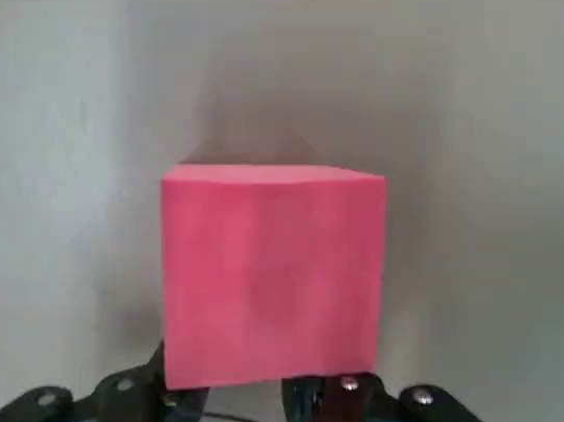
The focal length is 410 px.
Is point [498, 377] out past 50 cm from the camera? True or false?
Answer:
False.
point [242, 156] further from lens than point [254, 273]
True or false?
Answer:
True.
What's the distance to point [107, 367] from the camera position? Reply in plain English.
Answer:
The depth is 16.4 cm.
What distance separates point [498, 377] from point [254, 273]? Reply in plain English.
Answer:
The distance is about 17.0 cm.
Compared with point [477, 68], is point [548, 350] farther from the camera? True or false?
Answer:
True.
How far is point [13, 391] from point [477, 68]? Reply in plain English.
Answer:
Roughly 23.5 cm in a straight line.
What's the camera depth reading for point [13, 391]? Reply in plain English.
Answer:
About 15.8 cm from the camera.
